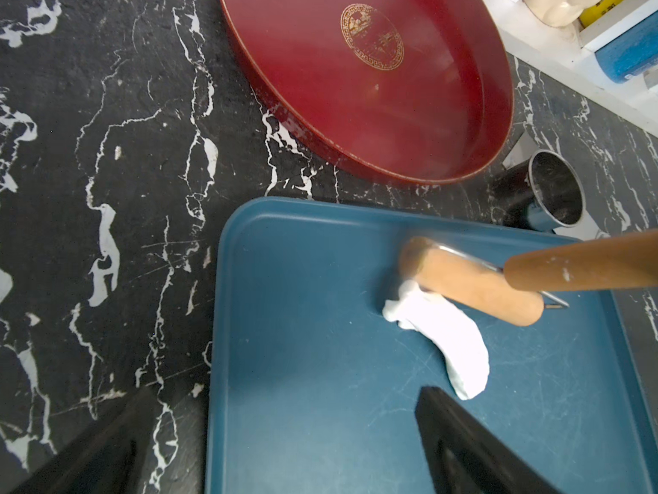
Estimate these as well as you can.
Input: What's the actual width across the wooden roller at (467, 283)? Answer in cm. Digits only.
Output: 2.8
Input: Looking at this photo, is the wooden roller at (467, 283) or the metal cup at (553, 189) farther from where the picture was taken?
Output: metal cup
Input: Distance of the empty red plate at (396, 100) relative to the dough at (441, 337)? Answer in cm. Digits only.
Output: 19.3
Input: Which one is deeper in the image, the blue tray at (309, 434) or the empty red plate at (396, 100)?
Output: empty red plate
